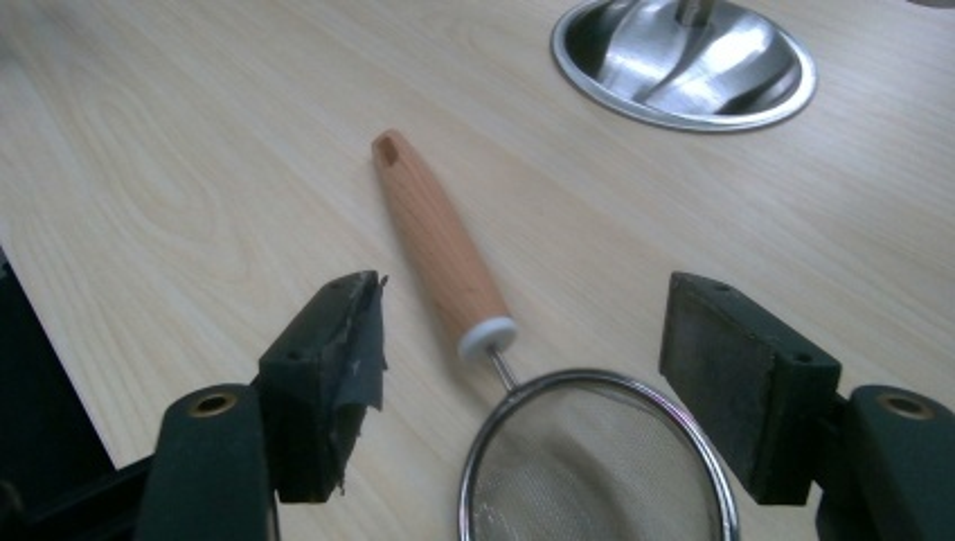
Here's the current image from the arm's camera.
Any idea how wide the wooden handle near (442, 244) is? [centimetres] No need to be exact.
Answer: 2cm
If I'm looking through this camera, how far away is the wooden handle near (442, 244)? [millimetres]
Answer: 175mm
